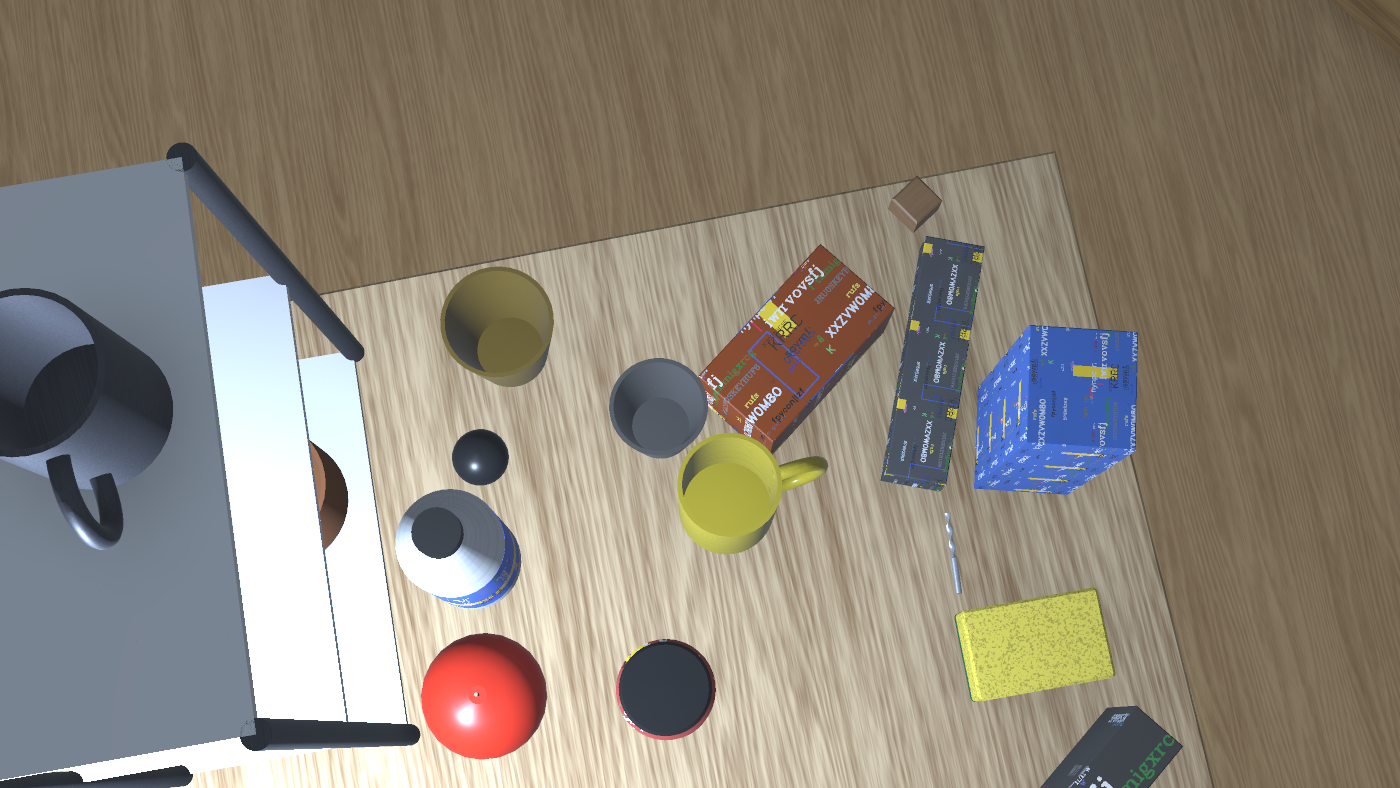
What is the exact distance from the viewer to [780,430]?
3.935 ft

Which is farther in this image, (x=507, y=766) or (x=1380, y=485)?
(x=1380, y=485)

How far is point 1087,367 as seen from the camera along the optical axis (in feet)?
3.547

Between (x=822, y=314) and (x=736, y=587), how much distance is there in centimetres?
20.2

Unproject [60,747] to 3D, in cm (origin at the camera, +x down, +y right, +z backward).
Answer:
(15.8, -28.6, -80.0)

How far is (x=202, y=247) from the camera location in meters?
2.047

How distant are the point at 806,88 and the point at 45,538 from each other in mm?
1401

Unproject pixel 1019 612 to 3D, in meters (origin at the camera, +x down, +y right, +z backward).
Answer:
(0.149, 0.217, -1.218)

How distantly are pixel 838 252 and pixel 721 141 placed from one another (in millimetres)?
797

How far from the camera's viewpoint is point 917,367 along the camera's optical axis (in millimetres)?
1249

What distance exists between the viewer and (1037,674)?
3.970 ft

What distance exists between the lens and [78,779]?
1.003 m

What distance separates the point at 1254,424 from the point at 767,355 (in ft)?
3.253

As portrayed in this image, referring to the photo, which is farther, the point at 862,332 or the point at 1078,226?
the point at 1078,226

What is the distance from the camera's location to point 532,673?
3.895 ft

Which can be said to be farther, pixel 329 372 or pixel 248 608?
pixel 329 372

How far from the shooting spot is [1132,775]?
114.8cm
